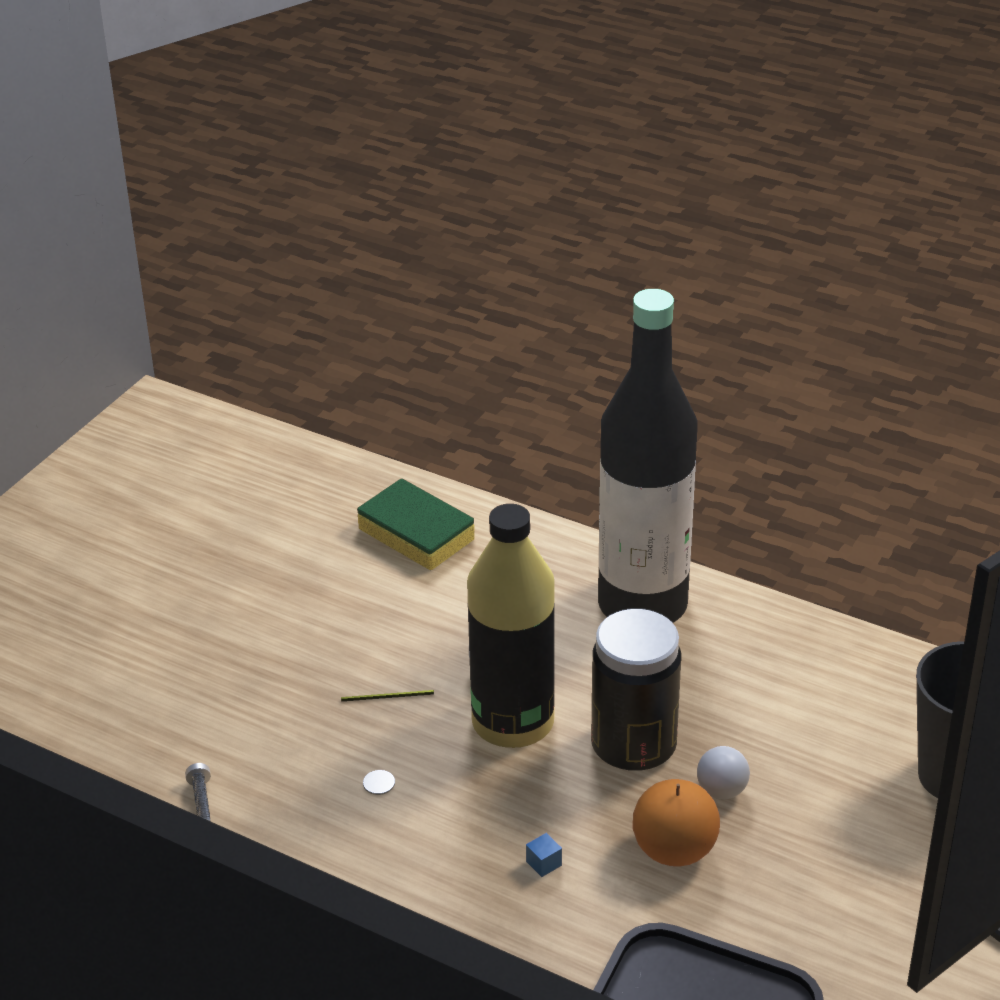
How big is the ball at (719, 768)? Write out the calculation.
Physical span: about 3.8 cm
Opposite edges: (705, 754), (741, 790)
Apparent span = sqrt((741 - 705)^2 + (790 - 754)^2) = 51 px
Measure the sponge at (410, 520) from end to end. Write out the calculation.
Physical span: about 9.3 cm
Opposite edges: (372, 498), (460, 549)
Apparent span = sqrt((460 - 372)^2 + (549 - 498)^2) = 102 px
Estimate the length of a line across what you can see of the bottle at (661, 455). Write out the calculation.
Physical span: about 7.4 cm
Opposite edges: (600, 452), (695, 457)
Apparent span = sqrt((695 - 600)^2 + (457 - 452)^2) = 95 px
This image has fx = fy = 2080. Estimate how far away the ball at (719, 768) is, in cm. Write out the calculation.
Distance = focal length * physical span / apparent span = 2080 * 3.8 / 51 = 155.0 cm
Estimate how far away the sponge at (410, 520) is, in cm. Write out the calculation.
Distance = focal length * physical span / apparent span = 2080 * 9.3 / 102 = 189.6 cm
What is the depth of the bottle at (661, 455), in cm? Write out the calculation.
Distance = focal length * physical span / apparent span = 2080 * 7.4 / 95 = 162.0 cm
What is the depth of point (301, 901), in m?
1.00
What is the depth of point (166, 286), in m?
3.50
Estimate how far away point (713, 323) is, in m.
3.39
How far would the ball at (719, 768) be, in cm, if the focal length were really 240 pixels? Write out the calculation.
Distance = focal length * physical span / apparent span = 240 * 3.8 / 51 = 17.9 cm
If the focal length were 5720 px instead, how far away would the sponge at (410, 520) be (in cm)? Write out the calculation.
Distance = focal length * physical span / apparent span = 5720 * 9.3 / 102 = 521.5 cm
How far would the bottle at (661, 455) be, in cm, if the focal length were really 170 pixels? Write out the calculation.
Distance = focal length * physical span / apparent span = 170 * 7.4 / 95 = 13.2 cm
